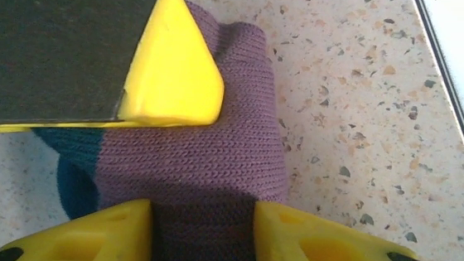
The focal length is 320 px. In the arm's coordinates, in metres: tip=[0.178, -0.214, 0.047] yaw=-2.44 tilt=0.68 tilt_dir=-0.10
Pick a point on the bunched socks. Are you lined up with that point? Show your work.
Bunched socks: pixel (219, 162)
Where the gripper would land if lowered vertically: (203, 218)
Offset right in the image ≈ 0.006 m
Offset up in the image ≈ 0.016 m
Image right, in the arm's axes = (cos(yaw), sin(yaw)) = (cos(-2.44), sin(-2.44)) = (-0.764, -0.645)
Image up, in the arm's axes = (-sin(yaw), cos(yaw)) = (0.645, -0.764)
Move = offset right × image right + offset up × image up = 0.006 × (-0.764, -0.645) + 0.016 × (0.645, -0.764) = (0.006, -0.016) m
New position = tip + move = (0.178, -0.214) + (0.006, -0.016) = (0.184, -0.230) m
Distance to move = √(0.006² + (-0.016)²) = 0.017 m
Lined up (within 0.02 m)? 0.017 < 0.02, so yes
